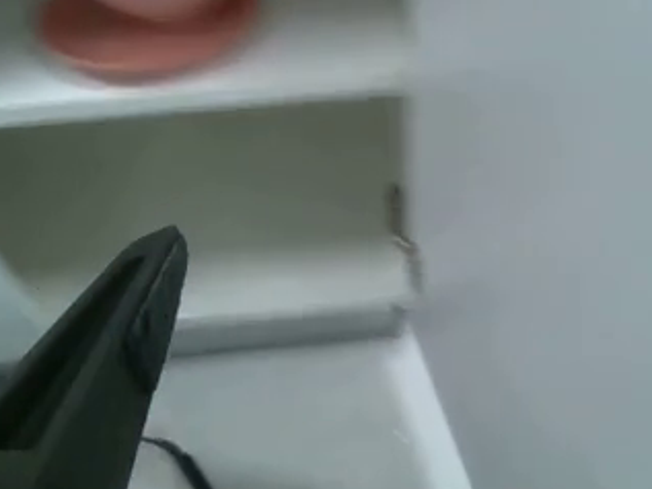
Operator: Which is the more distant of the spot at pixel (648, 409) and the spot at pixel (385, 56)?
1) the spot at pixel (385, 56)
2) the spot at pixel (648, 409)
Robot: 1
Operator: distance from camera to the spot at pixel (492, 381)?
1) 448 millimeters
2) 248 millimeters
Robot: 1
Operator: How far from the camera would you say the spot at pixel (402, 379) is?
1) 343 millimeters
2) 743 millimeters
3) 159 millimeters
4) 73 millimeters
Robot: 2
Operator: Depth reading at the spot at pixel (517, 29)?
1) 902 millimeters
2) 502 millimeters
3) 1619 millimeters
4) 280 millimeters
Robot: 4
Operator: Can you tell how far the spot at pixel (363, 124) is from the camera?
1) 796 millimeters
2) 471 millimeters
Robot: 1
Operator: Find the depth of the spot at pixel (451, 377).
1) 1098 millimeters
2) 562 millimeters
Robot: 2
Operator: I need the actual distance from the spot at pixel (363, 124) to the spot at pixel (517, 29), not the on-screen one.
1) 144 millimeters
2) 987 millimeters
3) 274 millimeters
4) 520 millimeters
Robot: 4
